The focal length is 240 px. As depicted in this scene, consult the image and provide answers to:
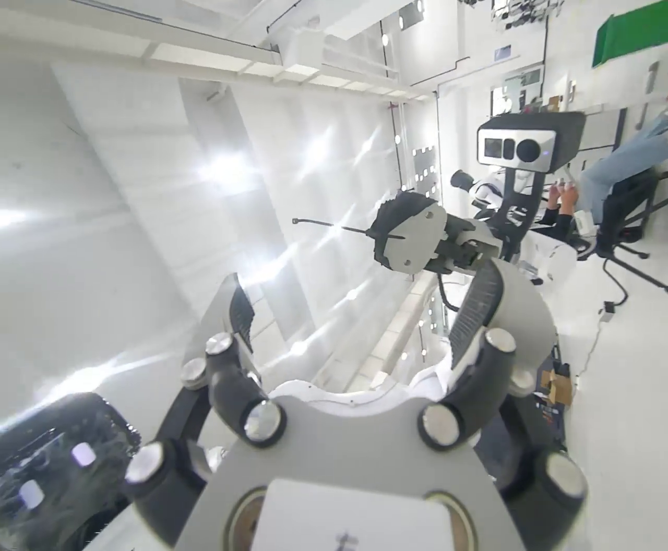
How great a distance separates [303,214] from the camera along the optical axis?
524.8cm

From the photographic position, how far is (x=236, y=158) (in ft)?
14.747

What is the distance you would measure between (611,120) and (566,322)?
2783 mm

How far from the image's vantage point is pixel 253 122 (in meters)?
4.538

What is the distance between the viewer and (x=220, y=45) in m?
3.710

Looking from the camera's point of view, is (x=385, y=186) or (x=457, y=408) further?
(x=385, y=186)

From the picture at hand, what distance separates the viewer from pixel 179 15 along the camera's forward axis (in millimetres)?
3453

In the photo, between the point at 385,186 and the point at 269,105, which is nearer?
the point at 269,105

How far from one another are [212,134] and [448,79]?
609.5cm

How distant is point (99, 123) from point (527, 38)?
323.85 inches

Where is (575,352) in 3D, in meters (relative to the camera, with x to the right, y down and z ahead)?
(3.046, 1.316, 3.202)

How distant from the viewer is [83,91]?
3159mm

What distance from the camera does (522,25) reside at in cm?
505.6

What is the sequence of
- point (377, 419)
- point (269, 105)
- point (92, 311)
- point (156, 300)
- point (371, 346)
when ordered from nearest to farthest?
point (377, 419)
point (92, 311)
point (156, 300)
point (269, 105)
point (371, 346)

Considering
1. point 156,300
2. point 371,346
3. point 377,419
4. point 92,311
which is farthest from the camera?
point 371,346

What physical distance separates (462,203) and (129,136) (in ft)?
23.661

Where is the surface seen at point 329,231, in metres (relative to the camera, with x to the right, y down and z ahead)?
(-0.576, -0.598, 5.493)

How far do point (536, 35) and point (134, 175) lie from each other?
823.8cm

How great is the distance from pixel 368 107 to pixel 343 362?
694.3 centimetres

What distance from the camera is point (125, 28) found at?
115.87 inches

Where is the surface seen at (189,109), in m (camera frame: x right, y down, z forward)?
(-2.844, -2.554, 4.010)

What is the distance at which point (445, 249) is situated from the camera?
0.584 ft

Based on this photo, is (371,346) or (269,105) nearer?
(269,105)
